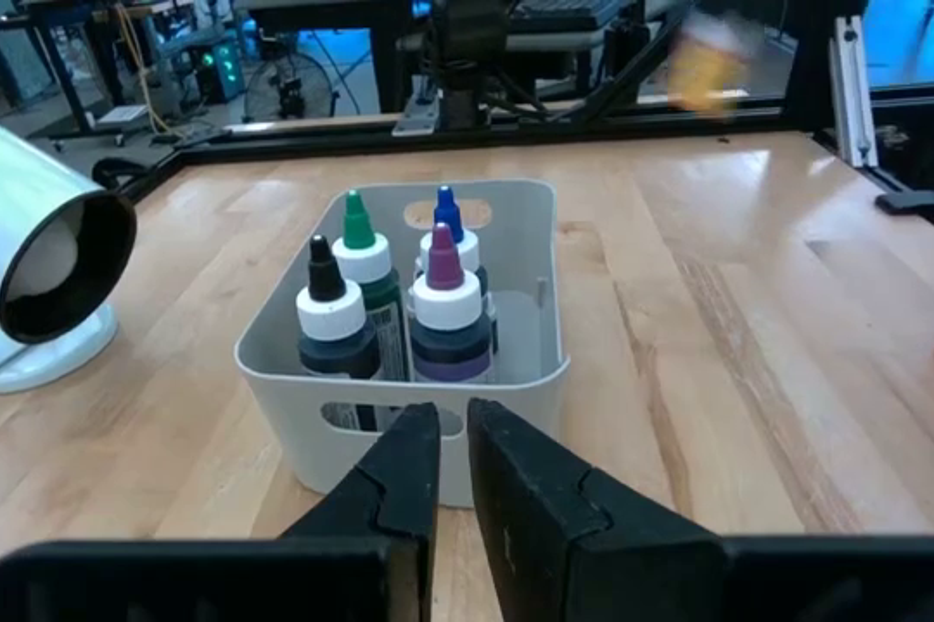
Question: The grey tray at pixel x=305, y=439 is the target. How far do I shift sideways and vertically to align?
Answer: 50 millimetres to the left, 80 millimetres down.

